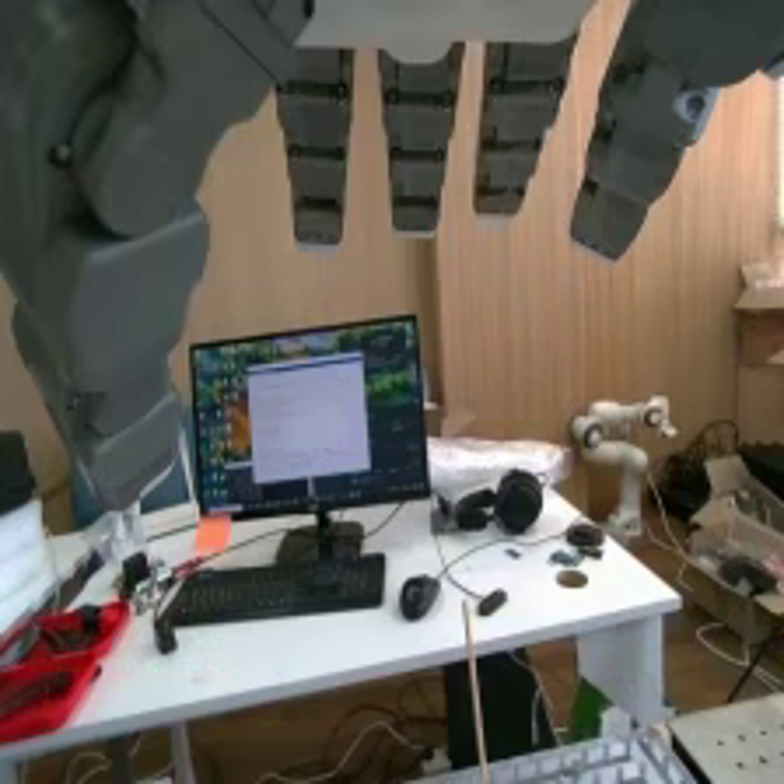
the monitor at (313, 421) overall length (cm): 53.3
the keyboard at (278, 589) camera range (cm): 97.4
the monitor at (313, 421) camera range (cm): 111.8
